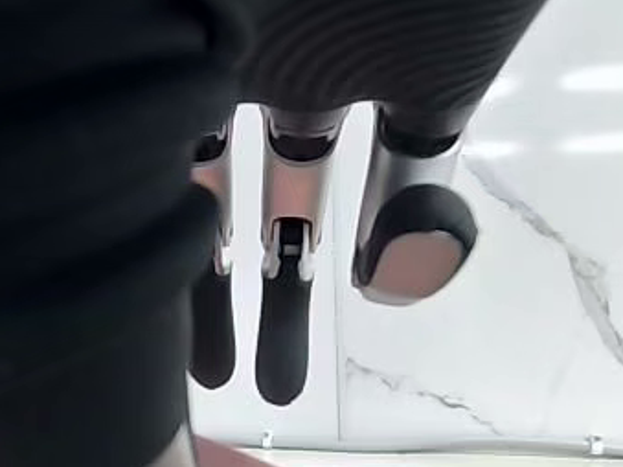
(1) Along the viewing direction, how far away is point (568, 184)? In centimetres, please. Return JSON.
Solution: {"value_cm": 40.4}
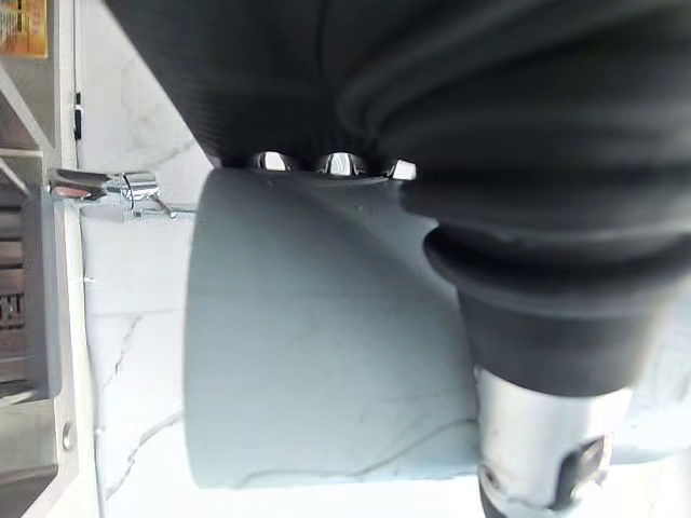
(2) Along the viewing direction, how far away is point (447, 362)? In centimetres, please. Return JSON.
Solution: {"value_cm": 7.8}
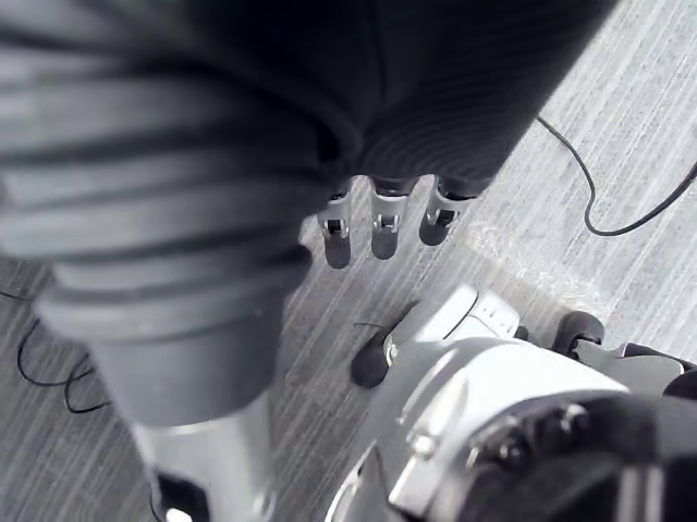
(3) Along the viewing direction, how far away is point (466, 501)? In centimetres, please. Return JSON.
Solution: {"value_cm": 10.8}
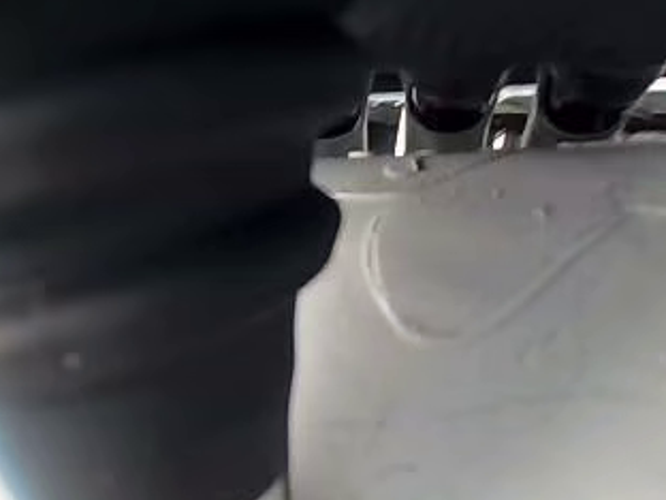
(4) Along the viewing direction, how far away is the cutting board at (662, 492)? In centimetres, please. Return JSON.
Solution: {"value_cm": 7.8}
